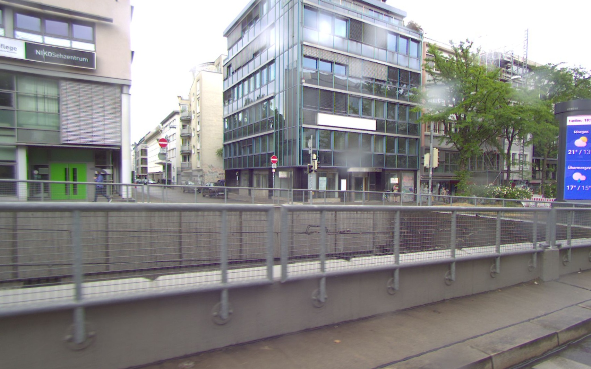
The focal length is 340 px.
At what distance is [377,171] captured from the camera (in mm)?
32526

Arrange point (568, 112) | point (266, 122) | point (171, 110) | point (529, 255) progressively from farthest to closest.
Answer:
point (171, 110), point (266, 122), point (568, 112), point (529, 255)

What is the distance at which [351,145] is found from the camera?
36.7 metres

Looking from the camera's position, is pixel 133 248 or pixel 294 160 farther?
pixel 294 160

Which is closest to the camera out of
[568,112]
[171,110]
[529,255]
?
[529,255]

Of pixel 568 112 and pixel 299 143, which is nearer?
pixel 568 112

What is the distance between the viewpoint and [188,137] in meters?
59.1

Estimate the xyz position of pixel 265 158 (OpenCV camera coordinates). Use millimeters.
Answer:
(-2256, -1850, 25521)

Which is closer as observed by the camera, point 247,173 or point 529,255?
point 529,255

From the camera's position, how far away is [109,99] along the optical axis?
1987 cm

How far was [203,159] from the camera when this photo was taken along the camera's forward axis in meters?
52.4

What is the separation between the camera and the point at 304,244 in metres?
12.7

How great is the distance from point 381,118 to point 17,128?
26.6 m

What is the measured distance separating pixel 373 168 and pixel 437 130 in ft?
33.5

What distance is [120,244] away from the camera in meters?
9.46

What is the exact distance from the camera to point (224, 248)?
11.1 m

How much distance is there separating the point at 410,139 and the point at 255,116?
15.9 meters

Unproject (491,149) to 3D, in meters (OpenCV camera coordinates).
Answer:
(22.03, -3.82, 38.97)

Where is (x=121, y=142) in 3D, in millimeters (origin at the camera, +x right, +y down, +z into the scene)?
(-10271, -2397, 20028)

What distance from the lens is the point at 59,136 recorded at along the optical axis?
1871cm

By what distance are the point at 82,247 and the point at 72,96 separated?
13646 mm

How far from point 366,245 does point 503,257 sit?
31.1 ft

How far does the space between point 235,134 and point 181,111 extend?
79.7 ft
